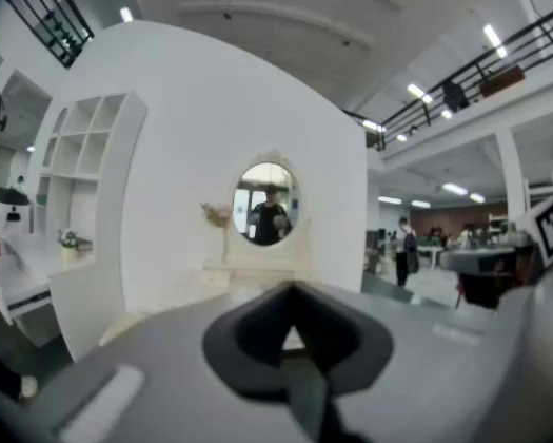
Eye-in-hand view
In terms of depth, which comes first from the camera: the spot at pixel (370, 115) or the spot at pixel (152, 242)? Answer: the spot at pixel (152, 242)
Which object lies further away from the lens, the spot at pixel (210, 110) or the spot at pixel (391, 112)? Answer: the spot at pixel (391, 112)
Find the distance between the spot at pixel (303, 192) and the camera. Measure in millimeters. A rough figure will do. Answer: 1068 mm
